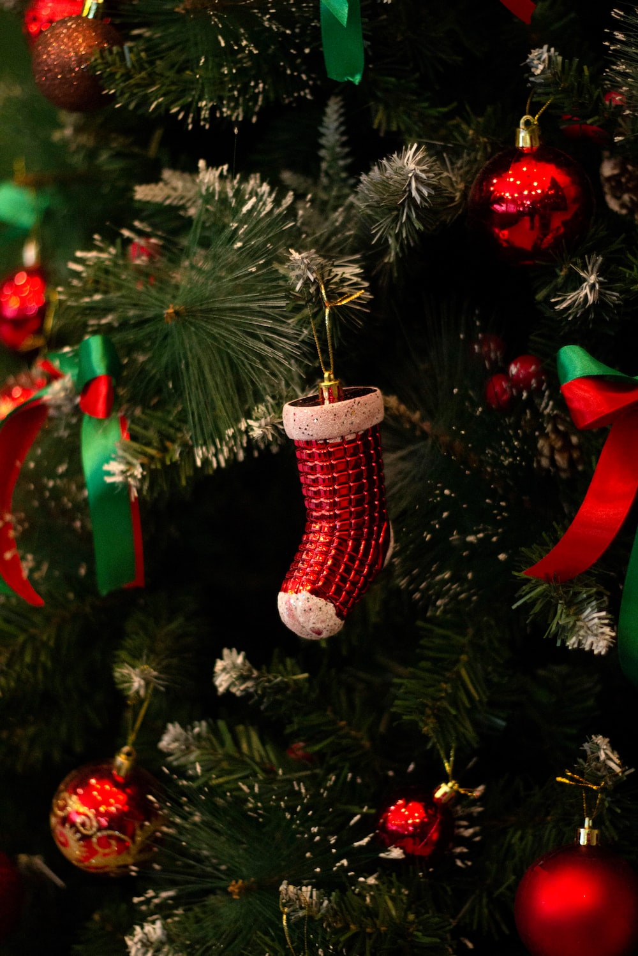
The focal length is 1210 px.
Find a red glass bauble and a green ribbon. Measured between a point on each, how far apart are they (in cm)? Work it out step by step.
Red glass bauble: pixel (531, 202), depth ≈ 57.7 cm
Green ribbon: pixel (108, 505), depth ≈ 65.9 cm
Difference in the image plane ≈ 26.1 cm
Depth difference = 65.9 - 57.7 = 8.2 cm
Total distance = √(difference in the image plane² + depth difference²) = √(26.1² + 8.2²) = 27.4 cm
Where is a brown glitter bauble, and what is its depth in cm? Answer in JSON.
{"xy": [72, 62], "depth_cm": 66.5}
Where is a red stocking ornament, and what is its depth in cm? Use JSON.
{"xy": [335, 508], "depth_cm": 57.8}
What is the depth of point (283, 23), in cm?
64.7
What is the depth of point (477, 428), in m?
0.636
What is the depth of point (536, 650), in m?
0.751
